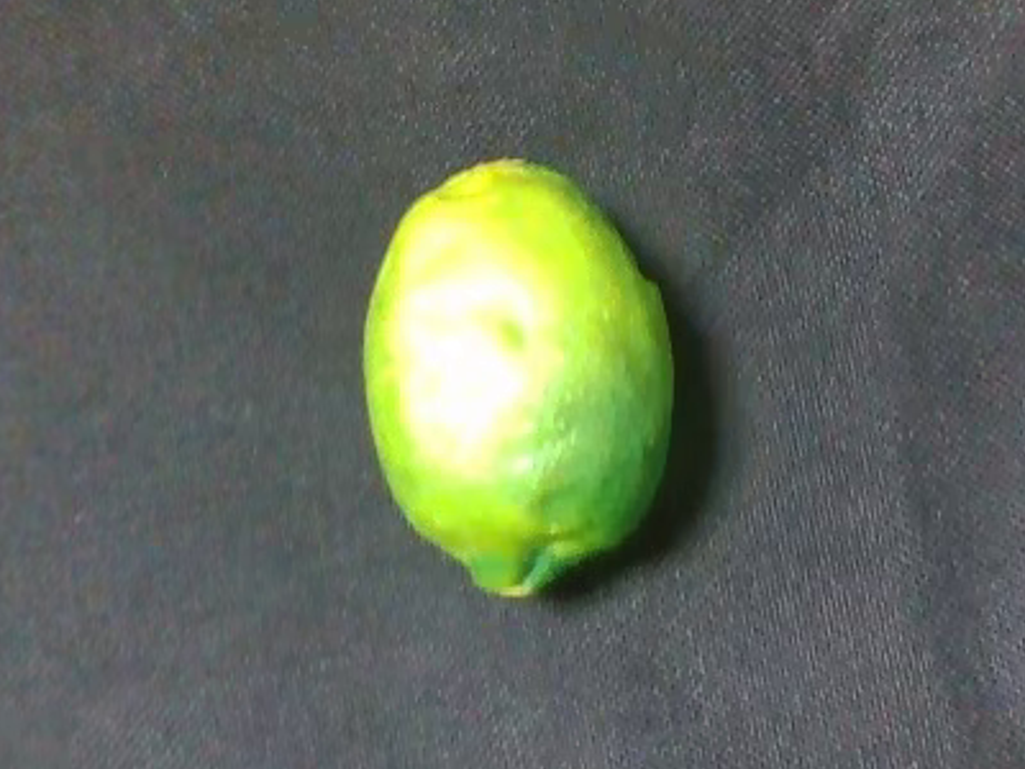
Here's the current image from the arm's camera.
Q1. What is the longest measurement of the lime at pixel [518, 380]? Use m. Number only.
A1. 0.089

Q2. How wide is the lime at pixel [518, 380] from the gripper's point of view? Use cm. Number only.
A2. 6.1

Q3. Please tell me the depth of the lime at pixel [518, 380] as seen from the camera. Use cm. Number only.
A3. 29.4

